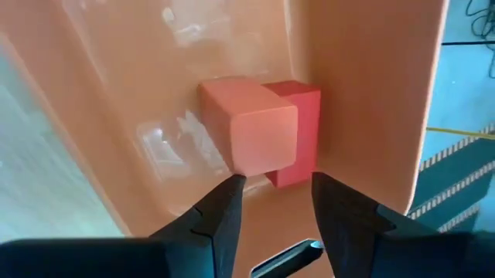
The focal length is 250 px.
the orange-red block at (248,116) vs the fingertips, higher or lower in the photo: Higher.
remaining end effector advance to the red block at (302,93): 43 mm.
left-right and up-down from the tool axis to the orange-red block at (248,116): Left: 10 mm, up: 30 mm.
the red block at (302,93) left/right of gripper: Right.
